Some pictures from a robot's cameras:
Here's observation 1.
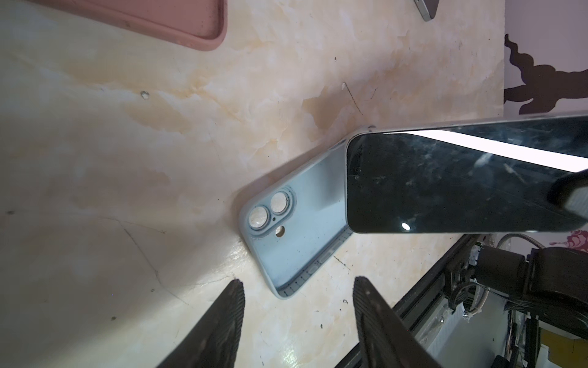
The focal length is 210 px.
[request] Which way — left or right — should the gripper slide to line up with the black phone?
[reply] right
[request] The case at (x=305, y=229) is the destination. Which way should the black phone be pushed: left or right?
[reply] left
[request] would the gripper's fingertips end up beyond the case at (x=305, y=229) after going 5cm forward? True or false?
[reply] false
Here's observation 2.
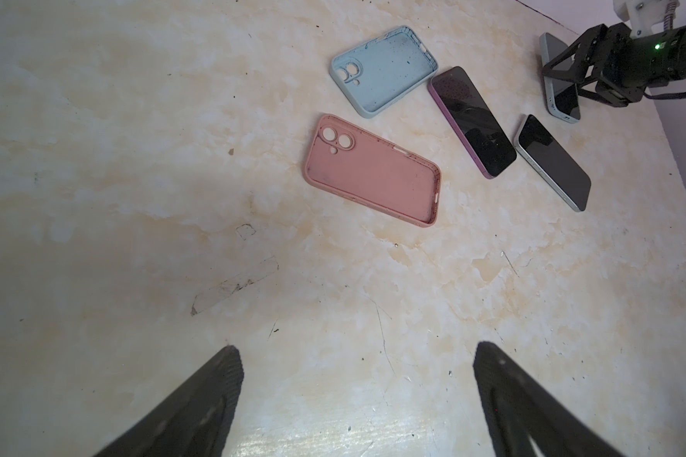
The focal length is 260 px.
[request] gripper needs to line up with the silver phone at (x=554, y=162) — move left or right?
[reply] right
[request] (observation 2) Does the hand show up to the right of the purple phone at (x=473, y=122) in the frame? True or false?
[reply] false
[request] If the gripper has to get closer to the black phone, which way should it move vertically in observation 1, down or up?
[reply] up
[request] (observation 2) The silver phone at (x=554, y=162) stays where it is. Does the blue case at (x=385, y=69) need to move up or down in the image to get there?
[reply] down
